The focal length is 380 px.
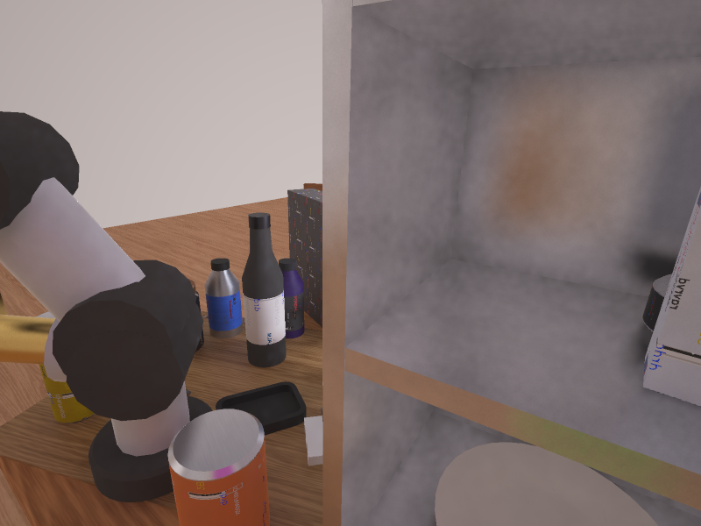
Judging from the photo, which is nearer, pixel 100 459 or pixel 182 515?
pixel 182 515

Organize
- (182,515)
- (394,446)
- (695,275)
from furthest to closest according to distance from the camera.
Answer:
1. (394,446)
2. (182,515)
3. (695,275)

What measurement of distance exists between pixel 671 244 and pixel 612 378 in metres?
0.17

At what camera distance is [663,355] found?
0.653ft

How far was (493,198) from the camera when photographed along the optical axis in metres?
0.37

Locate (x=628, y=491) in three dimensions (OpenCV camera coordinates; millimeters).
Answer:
(275, 225, 377)

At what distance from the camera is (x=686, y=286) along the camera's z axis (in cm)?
18.6

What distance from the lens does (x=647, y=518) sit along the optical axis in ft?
1.09

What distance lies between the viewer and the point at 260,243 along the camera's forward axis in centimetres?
53.4

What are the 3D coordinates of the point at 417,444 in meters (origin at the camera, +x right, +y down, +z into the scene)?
(0.075, 0.203, 0.427)

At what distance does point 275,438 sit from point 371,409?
0.681ft

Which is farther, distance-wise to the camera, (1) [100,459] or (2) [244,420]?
(1) [100,459]

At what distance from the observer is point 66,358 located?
319 mm

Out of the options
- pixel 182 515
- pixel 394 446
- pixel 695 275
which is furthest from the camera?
pixel 394 446

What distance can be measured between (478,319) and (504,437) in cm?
23.7

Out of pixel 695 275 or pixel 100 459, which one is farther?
pixel 100 459

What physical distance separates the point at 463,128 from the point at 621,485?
0.39m

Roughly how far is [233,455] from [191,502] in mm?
44

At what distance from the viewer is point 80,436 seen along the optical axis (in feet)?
1.47

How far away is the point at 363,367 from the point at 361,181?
113 millimetres

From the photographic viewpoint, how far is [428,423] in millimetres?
457

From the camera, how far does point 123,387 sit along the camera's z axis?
337mm

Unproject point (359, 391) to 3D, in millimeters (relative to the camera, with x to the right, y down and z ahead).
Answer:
(7, 92, 273)
